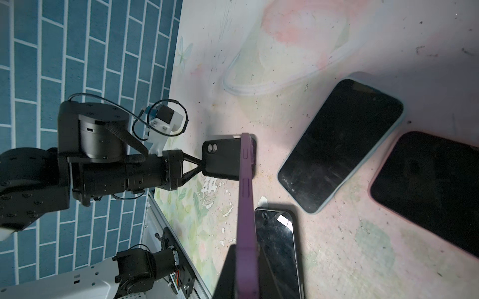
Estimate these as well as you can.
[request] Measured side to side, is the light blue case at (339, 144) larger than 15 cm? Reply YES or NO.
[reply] NO
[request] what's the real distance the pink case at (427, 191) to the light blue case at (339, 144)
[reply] 7.9 cm
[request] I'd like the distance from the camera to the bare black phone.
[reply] 24.8 cm
